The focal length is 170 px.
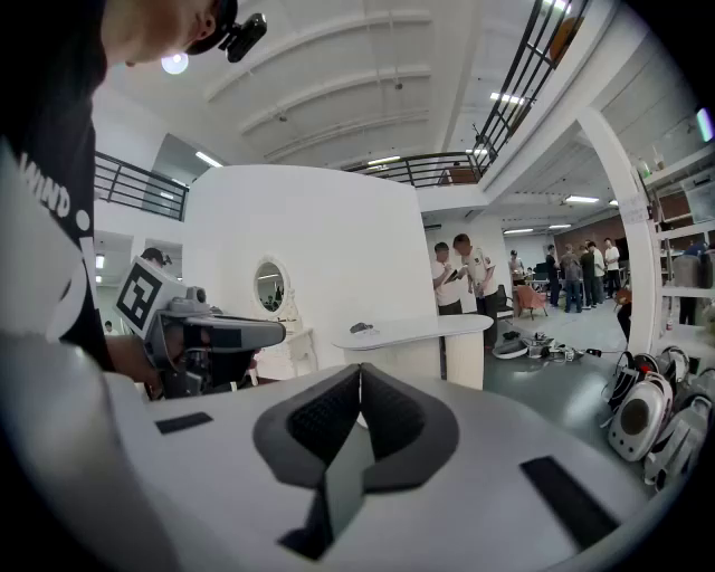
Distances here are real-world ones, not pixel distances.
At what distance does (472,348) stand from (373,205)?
4.886 ft

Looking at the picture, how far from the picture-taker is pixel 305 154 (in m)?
4.949

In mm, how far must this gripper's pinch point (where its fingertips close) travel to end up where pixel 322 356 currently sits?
1758

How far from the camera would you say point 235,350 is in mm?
139

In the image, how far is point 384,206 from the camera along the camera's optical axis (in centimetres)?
155.6

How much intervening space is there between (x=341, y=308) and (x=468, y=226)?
4.030 m

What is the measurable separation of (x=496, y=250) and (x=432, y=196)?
2.435 m

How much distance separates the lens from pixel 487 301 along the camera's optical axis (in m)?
1.892

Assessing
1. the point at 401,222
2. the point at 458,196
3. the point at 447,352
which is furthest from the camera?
the point at 458,196

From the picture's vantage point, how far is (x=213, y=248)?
1.999m

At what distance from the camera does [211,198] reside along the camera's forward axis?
2069mm

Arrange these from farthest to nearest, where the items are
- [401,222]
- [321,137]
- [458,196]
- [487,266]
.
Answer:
[321,137] → [458,196] → [487,266] → [401,222]

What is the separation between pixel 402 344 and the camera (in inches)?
58.91

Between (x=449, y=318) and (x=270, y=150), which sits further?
(x=270, y=150)

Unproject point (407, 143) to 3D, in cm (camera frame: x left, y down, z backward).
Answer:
(-177.0, -490.5, -490.1)

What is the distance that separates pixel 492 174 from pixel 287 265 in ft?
11.363

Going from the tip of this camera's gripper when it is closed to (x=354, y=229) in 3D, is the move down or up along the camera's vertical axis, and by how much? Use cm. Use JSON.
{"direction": "up", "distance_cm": 55.5}

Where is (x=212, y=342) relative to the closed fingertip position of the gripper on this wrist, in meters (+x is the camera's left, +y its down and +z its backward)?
(0.131, 0.006, -0.020)

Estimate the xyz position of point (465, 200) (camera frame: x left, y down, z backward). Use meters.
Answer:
(-2.034, -1.517, -2.687)

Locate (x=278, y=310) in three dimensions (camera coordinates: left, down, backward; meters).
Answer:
(0.861, 0.321, -1.724)

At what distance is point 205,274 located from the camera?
203.6 cm

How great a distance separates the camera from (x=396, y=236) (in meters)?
1.533

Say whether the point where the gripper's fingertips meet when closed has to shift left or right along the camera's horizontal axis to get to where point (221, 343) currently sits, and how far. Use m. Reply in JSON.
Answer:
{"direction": "left", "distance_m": 0.124}

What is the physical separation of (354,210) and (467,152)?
332.6 centimetres

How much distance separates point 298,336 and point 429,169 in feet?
13.257

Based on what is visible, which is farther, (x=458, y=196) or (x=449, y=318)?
(x=458, y=196)

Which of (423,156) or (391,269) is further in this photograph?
(423,156)
